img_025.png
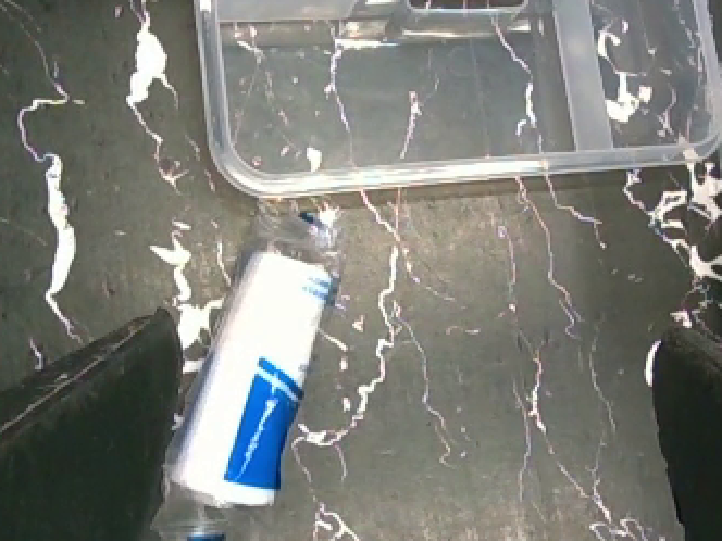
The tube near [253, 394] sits 27.6 cm from the camera.
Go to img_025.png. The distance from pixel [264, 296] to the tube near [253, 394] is 3.2 cm.
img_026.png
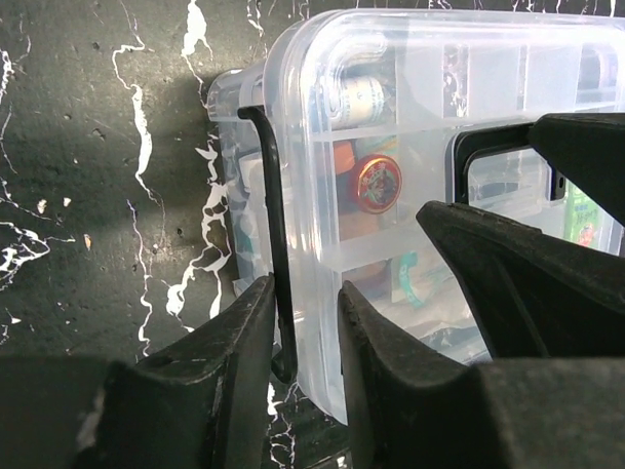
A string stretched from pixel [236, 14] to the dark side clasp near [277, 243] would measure 16.6 cm.
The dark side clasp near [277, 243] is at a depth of 14.0 cm.
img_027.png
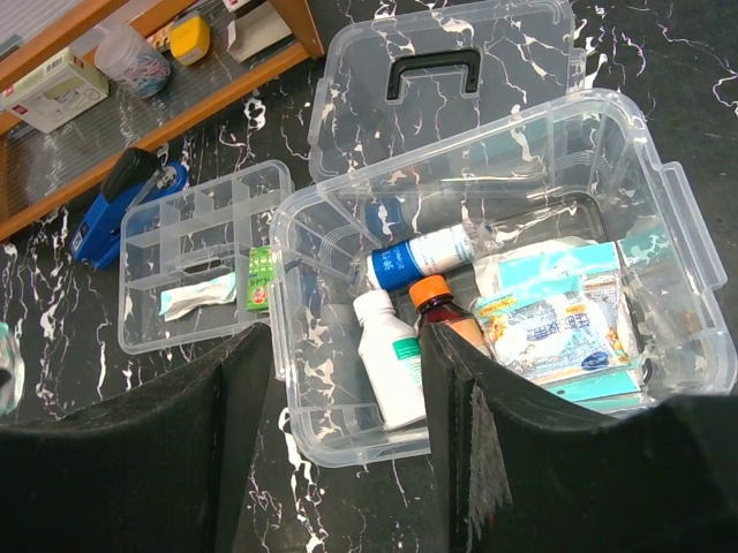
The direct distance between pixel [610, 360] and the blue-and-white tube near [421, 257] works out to 14.4 cm.
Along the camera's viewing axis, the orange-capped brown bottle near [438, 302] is 32.8 cm out.
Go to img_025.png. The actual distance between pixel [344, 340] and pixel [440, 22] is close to 13.2 cm.
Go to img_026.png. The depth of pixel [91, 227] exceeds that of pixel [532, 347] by 9.5 cm.
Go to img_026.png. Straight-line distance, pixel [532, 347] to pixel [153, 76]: 22.2 cm.
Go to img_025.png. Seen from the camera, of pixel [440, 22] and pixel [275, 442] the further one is pixel [440, 22].
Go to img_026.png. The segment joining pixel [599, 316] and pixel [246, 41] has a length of 22.6 cm.
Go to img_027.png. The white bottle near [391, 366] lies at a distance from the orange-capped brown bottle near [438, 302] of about 5.7 cm.
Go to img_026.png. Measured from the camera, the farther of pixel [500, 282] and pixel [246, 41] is pixel [246, 41].
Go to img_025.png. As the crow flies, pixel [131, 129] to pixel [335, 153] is 7.4 cm.
